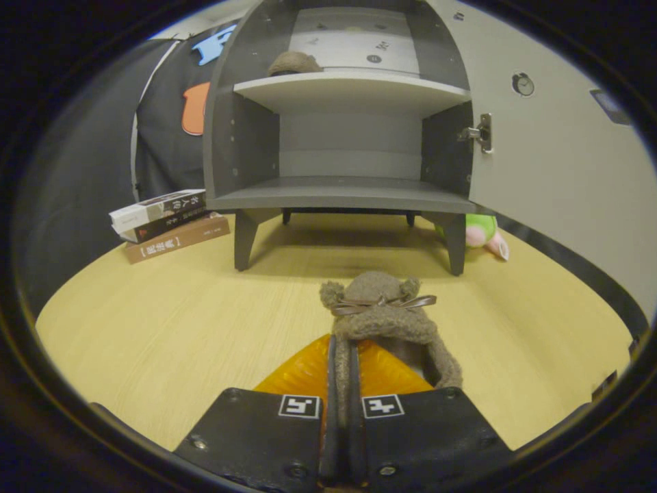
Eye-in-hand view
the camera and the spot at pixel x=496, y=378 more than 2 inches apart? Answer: yes
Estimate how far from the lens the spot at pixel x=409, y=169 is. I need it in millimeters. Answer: 476 millimeters
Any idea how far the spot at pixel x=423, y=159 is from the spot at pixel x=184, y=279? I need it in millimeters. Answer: 551 millimeters
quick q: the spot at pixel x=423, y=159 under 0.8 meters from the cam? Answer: yes
